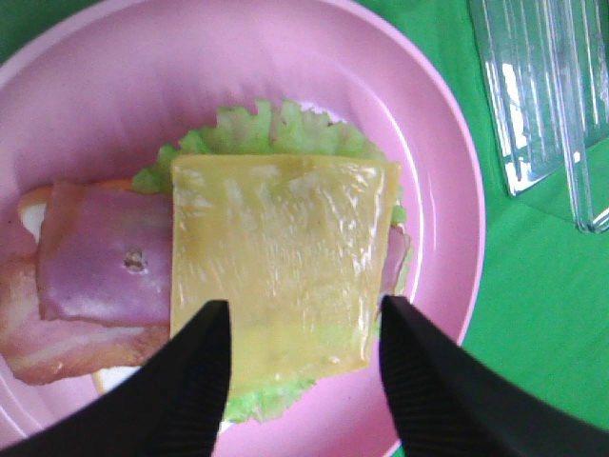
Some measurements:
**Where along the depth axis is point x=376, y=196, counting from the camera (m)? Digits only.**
0.17

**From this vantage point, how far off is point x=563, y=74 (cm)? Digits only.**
19

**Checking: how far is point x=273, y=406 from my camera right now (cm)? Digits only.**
18

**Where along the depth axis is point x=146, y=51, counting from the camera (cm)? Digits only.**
15

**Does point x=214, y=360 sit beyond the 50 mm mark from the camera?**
Yep.

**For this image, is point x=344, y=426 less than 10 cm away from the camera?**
Nope.

